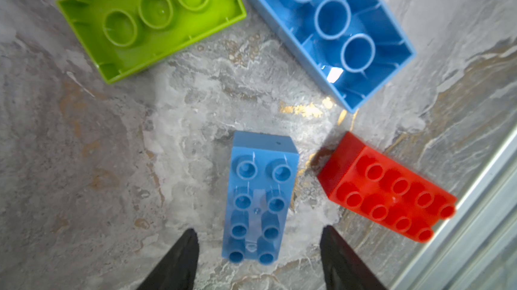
(1) Align with the red lego at (365, 182): left or right? Use a full sentence.
Solution: Horizontally, the red lego at (365, 182) is offset from the gripper to the right.
(2) Work out how far the red lego at (365, 182) is from the camera's viewpoint. (Unit: cm) Use a full sentence.
Solution: From the lens, the red lego at (365, 182) is about 10.0 centimetres away.
(3) You're looking through the wrist camera. How would you move to aim straight at the blue brick at (263, 154)? (Unit: cm) Use a full sentence.
Solution: To point right at the blue brick at (263, 154), I need to shift 0.2 centimetres to the right and 3.5 centimetres up.
(4) How much do I need to move up or down, in my own frame, to center the gripper on the red lego at (365, 182)? (Unit: cm) Use a full sentence.
Solution: Seen from the wrist camera, the red lego at (365, 182) sits off the gripper axis vertically, at 1.8 centimetres up.
(5) How much does the wrist need to advance for the fingertips to be even with the blue brick at (263, 154)? (Unit: cm) Use a full sentence.
Solution: Moving straight along its axis, the tool tip reaches the level of the blue brick at (263, 154) after 1.3 centimetres.
